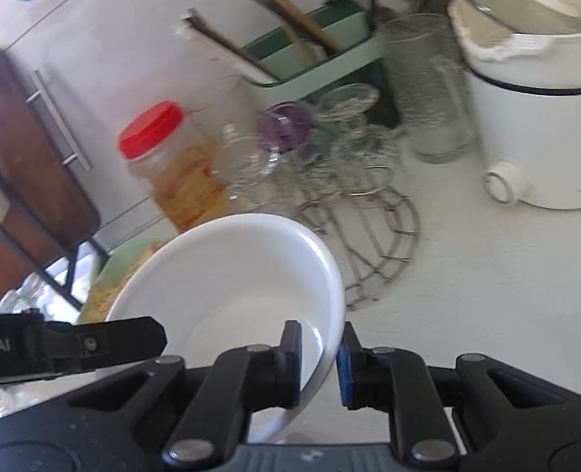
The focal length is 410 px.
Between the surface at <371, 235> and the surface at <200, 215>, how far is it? approximately 21.9 cm
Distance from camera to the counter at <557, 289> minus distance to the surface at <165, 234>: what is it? approximately -30.3 cm
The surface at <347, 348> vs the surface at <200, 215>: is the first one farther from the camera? no
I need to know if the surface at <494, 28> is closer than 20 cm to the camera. no
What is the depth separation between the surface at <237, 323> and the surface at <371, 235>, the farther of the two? approximately 21.7 cm
